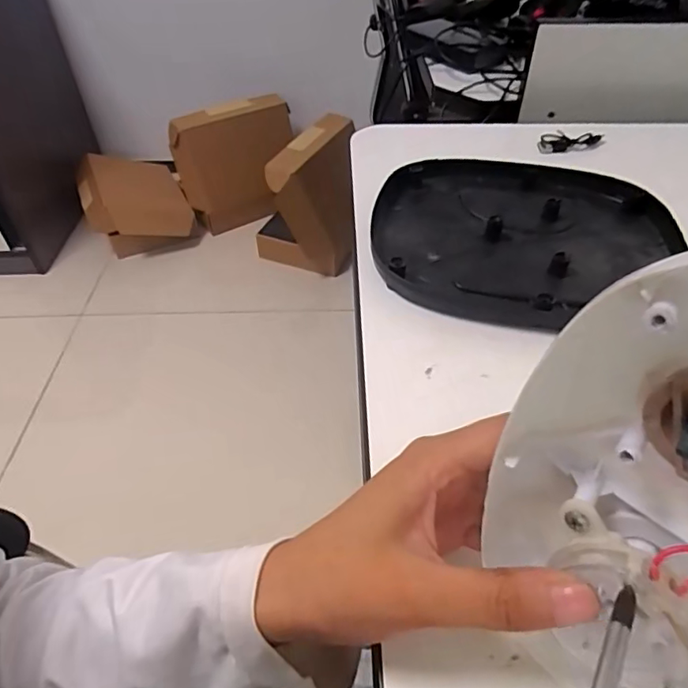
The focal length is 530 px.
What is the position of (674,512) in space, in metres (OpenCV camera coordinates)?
(0.109, 0.055, 0.176)

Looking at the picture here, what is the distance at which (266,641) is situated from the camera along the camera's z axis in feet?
0.68

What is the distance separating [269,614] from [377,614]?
45mm

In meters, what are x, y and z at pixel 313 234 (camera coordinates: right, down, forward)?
(-0.082, -0.302, 1.436)

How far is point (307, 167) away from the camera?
1349mm

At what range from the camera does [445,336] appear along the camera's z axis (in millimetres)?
337

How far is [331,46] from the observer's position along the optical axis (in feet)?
4.36

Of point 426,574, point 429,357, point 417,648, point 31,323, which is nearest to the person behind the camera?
point 426,574

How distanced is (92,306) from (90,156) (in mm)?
482

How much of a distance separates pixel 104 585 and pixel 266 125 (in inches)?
56.17

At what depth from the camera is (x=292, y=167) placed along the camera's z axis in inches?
53.70

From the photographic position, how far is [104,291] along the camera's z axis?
1.46 m

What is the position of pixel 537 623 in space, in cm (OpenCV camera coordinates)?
(5.9, 8.5, 16.5)

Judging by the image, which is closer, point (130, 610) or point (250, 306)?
point (130, 610)

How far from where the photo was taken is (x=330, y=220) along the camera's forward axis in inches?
55.12

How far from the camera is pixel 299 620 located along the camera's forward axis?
7.63 inches

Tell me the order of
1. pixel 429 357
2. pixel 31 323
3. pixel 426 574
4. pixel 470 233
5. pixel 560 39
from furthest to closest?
pixel 31 323, pixel 560 39, pixel 470 233, pixel 429 357, pixel 426 574

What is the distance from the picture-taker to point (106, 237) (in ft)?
4.92

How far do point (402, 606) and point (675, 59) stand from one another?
65.2 cm

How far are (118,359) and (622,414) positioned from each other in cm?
149.1

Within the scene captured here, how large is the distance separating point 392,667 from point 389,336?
0.18 metres

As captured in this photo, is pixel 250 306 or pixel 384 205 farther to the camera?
pixel 250 306

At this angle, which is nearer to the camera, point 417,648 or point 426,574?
point 426,574
